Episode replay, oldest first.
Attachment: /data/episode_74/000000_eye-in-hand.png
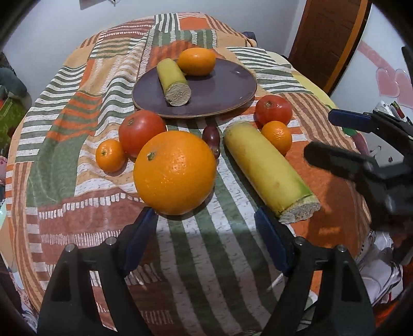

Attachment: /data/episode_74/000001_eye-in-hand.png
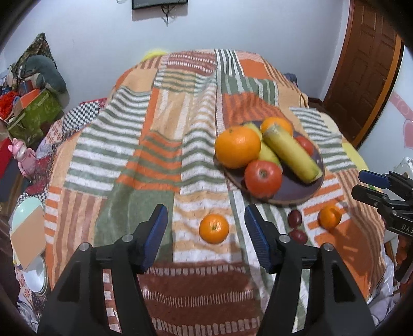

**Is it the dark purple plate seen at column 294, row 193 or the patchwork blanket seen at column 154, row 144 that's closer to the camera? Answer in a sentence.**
Of the dark purple plate seen at column 294, row 193 and the patchwork blanket seen at column 154, row 144, the one in front from the camera's view is the dark purple plate.

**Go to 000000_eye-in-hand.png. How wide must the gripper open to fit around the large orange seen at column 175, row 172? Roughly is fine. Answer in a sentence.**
A grasp on the large orange seen at column 175, row 172 requires a jaw opening of about 0.06m.

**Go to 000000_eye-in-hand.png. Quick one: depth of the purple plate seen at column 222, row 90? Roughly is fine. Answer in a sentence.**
The range from the camera to the purple plate seen at column 222, row 90 is 0.22m.

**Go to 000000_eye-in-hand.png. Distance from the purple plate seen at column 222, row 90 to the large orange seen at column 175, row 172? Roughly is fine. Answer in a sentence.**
Measured in 3D, the distance from the large orange seen at column 175, row 172 to the purple plate seen at column 222, row 90 is 0.17m.

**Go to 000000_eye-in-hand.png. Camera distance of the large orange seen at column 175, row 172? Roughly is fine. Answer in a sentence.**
Measured from the camera, the large orange seen at column 175, row 172 is 0.10m away.

